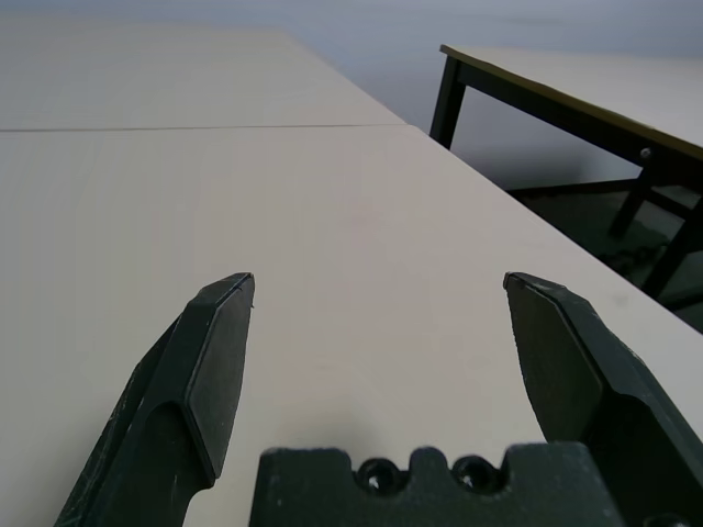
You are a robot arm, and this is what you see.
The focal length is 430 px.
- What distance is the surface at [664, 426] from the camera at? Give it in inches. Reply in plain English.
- 3 inches or so.
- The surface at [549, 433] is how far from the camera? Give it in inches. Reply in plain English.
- I'd estimate 4 inches.
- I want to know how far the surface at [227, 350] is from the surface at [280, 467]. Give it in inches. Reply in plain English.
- Somewhere around 2 inches.
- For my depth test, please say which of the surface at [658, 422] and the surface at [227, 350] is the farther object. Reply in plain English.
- The surface at [227, 350], it's more distant.
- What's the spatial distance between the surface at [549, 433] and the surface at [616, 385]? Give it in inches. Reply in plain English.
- About 1 inch apart.
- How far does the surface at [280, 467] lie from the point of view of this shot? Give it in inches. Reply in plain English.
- It's 2 inches away.
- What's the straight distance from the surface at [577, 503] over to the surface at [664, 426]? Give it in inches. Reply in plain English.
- Estimated: 1 inch.
